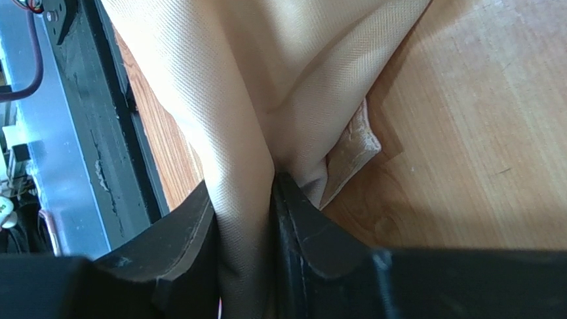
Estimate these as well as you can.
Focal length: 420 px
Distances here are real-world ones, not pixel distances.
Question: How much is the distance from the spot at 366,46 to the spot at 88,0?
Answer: 10.6 inches

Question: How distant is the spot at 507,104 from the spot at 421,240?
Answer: 1.8 inches

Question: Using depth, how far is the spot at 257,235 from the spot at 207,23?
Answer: 2.2 inches

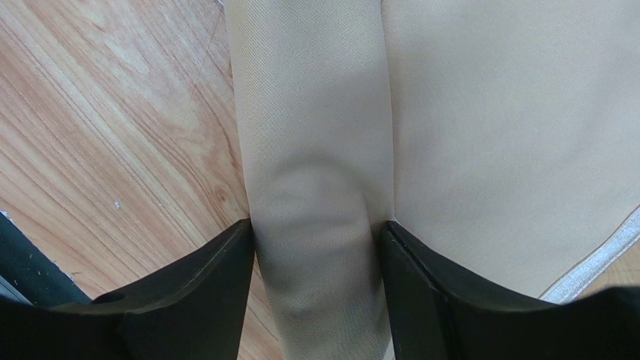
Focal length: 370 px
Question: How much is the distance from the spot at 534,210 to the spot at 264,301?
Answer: 4.9 inches

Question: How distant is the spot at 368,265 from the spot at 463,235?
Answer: 1.9 inches

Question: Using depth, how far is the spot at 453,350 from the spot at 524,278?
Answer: 4.9 inches

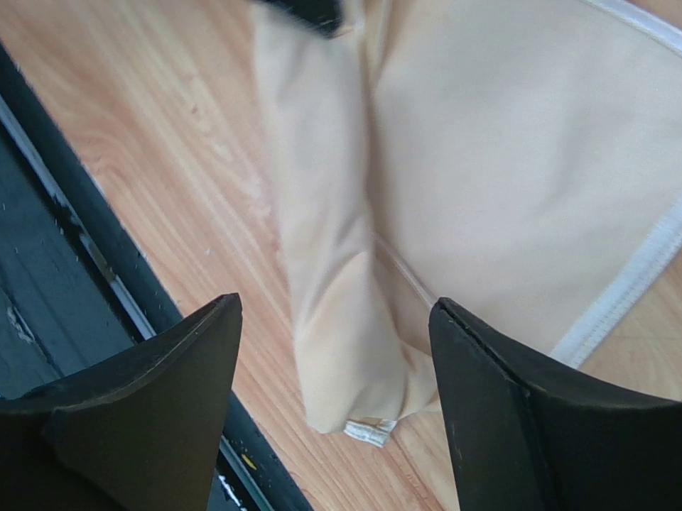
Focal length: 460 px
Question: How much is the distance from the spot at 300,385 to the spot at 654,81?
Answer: 8.4 inches

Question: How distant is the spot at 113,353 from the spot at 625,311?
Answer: 11.3 inches

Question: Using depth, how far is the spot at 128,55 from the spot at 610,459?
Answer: 11.4 inches

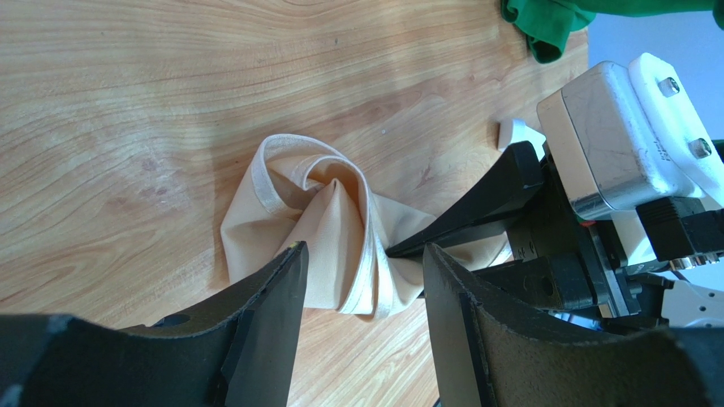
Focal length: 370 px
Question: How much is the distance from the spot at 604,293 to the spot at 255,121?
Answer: 6.7 inches

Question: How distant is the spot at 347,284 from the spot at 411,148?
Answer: 4.9 inches

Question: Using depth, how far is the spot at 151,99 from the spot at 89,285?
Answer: 2.9 inches

